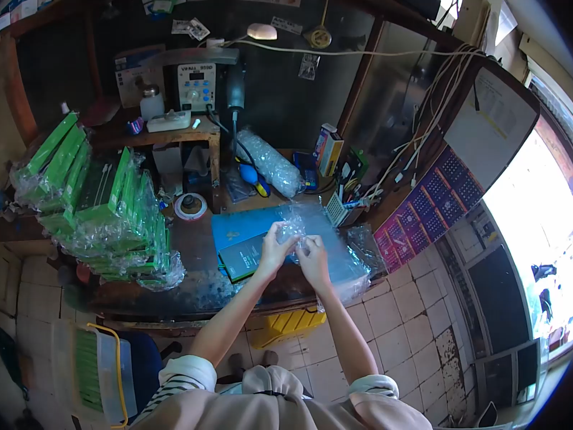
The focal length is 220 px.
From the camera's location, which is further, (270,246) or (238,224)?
(238,224)

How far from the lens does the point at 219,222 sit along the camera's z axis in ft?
2.12

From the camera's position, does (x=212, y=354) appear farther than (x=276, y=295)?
No

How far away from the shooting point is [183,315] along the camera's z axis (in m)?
0.47

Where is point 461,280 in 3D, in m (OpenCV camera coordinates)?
(1.700, 0.640, 1.554)

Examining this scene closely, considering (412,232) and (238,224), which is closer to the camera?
(412,232)

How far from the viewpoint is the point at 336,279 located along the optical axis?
0.61 meters

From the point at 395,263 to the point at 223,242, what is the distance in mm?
513

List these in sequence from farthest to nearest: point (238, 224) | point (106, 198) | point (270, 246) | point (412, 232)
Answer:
1. point (238, 224)
2. point (412, 232)
3. point (270, 246)
4. point (106, 198)

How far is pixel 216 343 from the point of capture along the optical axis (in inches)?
12.27

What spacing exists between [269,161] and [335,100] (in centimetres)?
39.9

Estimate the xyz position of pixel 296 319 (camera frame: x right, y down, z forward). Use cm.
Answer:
(4.7, 43.2, 83.9)

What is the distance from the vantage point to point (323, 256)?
436 mm

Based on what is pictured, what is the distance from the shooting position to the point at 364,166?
685 mm

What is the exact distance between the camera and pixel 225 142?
784 mm

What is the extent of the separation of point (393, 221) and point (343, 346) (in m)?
0.39

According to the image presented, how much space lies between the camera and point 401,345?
4.390ft

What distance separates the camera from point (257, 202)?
71.2 cm

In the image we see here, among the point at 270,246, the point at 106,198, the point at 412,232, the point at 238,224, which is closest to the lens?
the point at 106,198

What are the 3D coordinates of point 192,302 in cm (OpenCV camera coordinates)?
(-23.0, 22.2, 48.1)

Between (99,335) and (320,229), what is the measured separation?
2.525ft

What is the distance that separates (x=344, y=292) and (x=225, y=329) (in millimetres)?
380

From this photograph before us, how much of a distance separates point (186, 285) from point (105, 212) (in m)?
0.30
